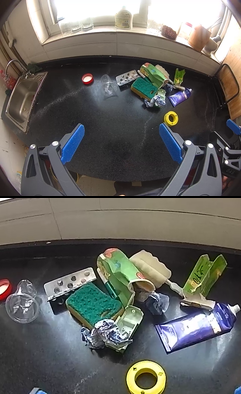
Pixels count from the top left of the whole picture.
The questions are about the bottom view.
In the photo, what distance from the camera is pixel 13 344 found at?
0.396 m

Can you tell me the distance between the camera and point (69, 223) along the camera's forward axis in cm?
48.3

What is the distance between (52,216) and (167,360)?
1.280 feet

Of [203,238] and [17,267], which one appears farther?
[17,267]

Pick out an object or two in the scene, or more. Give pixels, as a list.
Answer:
- ring (145, 379)

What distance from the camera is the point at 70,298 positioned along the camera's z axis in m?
0.407

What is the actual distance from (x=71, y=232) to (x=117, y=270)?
18.3cm

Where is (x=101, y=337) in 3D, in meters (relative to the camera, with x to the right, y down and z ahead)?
(-0.029, 0.061, 0.334)

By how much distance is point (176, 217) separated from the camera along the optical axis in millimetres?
422

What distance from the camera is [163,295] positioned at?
38.4 centimetres

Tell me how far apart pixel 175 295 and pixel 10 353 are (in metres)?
0.331

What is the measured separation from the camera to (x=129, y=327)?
360mm

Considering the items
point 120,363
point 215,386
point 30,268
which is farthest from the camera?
point 30,268

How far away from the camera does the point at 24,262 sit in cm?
55.5

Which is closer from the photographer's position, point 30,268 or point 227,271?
point 227,271

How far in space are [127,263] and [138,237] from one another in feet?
0.373

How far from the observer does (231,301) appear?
15.63 inches

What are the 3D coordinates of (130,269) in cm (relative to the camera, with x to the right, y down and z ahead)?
(1.6, -4.5, 38.1)
